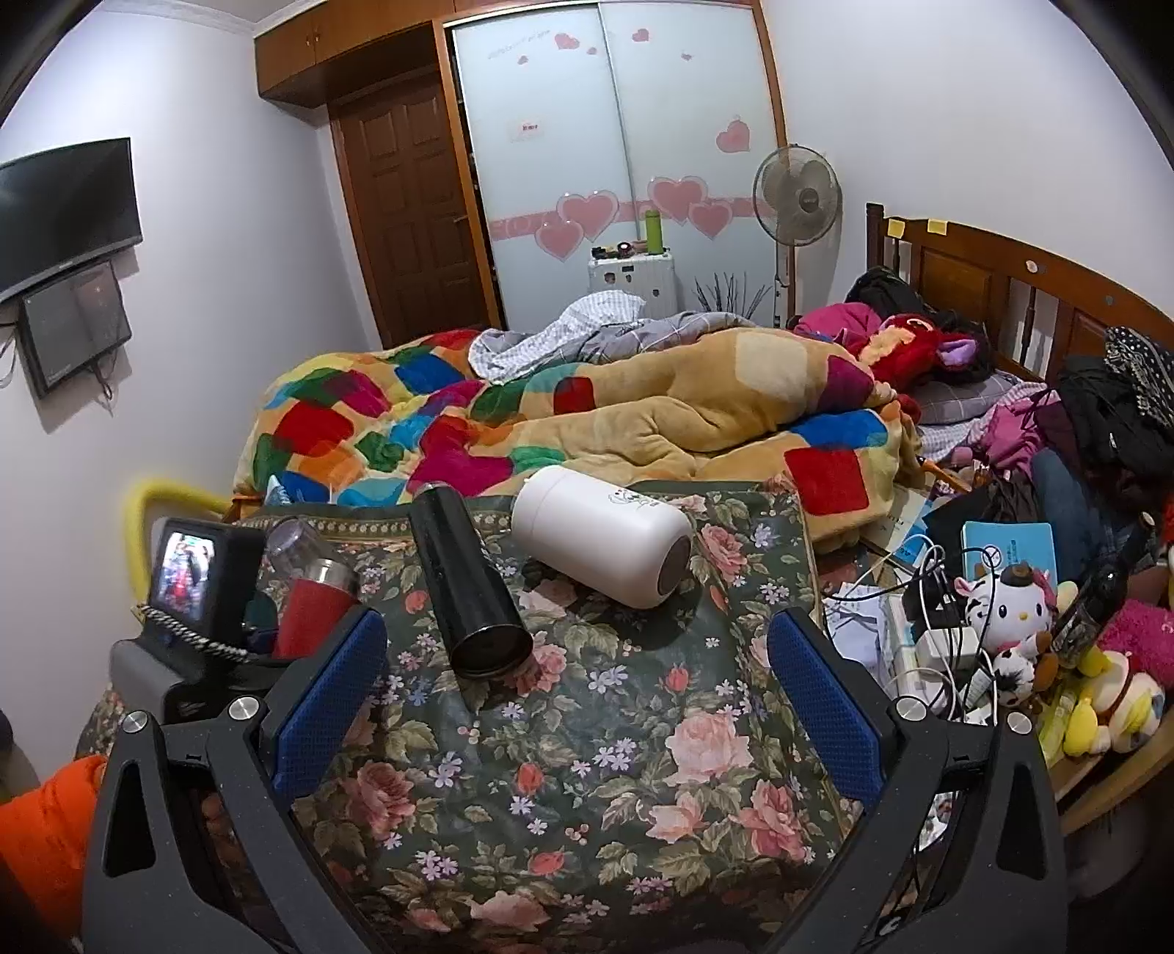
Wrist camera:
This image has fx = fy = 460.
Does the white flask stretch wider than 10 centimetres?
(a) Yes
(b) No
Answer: b
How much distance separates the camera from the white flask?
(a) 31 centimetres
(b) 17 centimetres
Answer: a
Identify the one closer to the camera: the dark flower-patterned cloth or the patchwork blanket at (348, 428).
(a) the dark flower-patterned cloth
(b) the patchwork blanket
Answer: a
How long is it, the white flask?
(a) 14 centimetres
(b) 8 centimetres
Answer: a
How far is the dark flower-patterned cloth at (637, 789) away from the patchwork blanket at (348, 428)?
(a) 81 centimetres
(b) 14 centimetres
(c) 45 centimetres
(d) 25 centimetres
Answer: a
